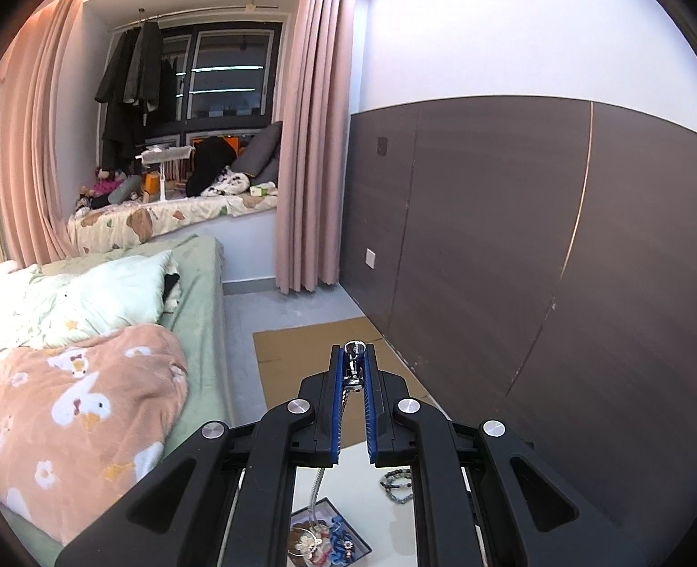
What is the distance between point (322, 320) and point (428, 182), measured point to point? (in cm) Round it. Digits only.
100
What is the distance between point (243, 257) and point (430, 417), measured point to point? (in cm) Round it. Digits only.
183
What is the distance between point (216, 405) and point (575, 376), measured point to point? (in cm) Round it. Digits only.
92
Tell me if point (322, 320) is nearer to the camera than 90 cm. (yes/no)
No
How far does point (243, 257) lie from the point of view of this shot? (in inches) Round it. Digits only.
69
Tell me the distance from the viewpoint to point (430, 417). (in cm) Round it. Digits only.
7
